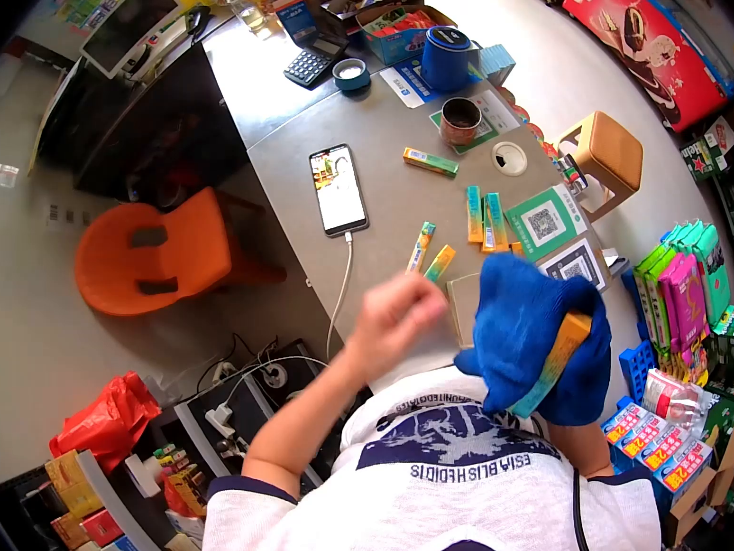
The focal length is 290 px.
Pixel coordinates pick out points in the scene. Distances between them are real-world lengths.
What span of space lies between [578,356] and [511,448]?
0.317 feet

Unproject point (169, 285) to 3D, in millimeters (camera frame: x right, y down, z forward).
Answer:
(-698, 24, 863)

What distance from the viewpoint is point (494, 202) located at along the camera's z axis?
0.41 m

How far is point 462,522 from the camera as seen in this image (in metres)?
0.14

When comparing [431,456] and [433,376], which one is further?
[433,376]

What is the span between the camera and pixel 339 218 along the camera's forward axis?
469 millimetres

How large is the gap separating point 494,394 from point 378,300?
124 millimetres

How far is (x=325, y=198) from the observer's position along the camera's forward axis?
1.559ft

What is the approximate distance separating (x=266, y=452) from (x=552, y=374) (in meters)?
0.30

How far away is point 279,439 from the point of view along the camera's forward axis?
27.9cm

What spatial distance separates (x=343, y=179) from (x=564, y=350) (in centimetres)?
41.7

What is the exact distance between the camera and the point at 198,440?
19.18 inches

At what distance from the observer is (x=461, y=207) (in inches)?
18.32

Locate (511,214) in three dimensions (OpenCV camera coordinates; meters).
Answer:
(0.240, -0.105, 0.440)

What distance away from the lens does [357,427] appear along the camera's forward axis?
0.38 metres

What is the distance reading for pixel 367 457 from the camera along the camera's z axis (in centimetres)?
20.7

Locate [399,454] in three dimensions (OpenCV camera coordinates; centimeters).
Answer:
(2.5, 14.0, 19.9)

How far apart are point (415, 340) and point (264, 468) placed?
23.9cm

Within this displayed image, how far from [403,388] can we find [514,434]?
0.713 feet
